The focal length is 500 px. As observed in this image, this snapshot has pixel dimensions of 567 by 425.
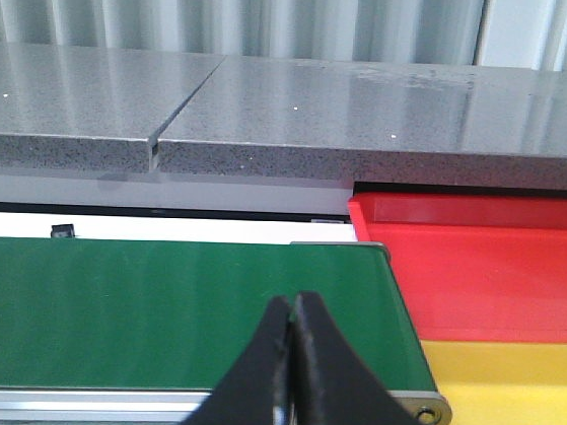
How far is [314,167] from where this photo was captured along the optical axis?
0.53 meters

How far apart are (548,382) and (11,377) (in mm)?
326

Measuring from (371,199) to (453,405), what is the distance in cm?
25.9

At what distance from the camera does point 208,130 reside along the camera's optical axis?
552 millimetres

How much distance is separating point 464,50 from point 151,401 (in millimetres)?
932

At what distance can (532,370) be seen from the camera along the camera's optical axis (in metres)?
0.34

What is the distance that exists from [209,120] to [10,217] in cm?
23.9

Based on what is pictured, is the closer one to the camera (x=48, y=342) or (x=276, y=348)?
(x=276, y=348)

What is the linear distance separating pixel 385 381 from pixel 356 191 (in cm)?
31.5

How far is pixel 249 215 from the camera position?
575mm

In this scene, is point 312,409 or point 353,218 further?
point 353,218

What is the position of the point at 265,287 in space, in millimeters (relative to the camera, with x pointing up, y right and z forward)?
(-49, -12, 329)

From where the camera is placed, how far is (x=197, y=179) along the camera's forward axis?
0.55 metres

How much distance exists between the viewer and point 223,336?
28.5cm

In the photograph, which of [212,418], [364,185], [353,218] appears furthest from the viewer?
[364,185]

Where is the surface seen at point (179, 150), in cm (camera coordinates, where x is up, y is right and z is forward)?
(6.5, -10.9, 52.4)

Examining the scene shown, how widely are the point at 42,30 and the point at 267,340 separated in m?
1.09

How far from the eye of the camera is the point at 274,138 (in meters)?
0.54

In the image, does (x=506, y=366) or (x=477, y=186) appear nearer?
(x=506, y=366)

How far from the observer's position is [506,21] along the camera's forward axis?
0.94 meters

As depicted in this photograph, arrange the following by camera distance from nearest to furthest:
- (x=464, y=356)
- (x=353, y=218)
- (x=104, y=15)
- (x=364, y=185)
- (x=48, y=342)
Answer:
(x=48, y=342), (x=464, y=356), (x=353, y=218), (x=364, y=185), (x=104, y=15)

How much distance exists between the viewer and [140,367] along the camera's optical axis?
0.860 feet

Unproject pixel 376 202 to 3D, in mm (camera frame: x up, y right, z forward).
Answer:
(11, 103, 550)
